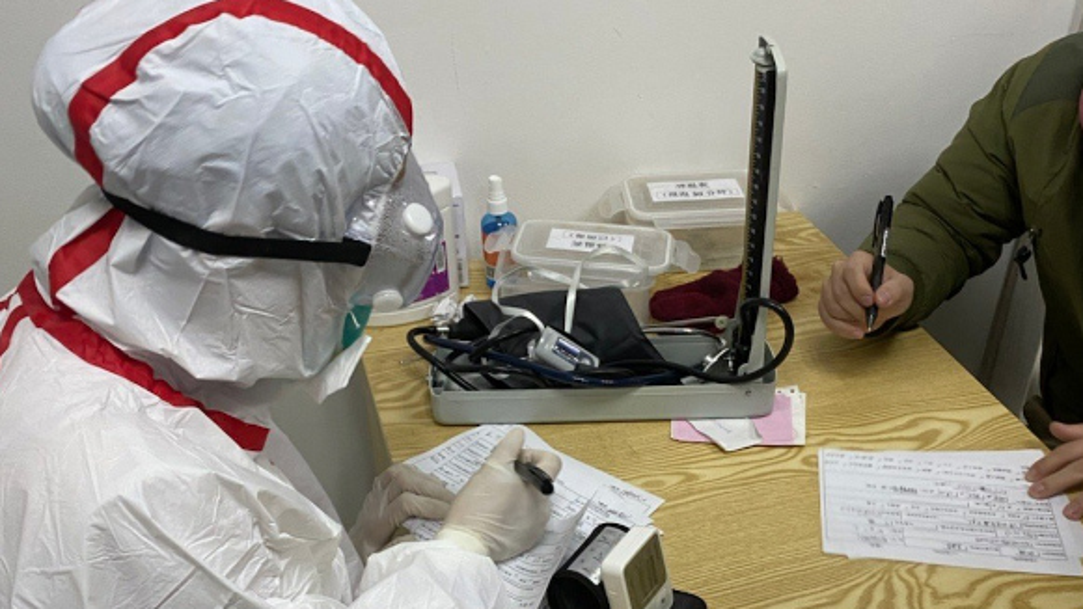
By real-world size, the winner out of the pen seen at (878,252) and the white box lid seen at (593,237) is the white box lid.
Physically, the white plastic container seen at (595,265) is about 0.21 meters in length.
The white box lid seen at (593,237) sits 1.49 meters from the camera.
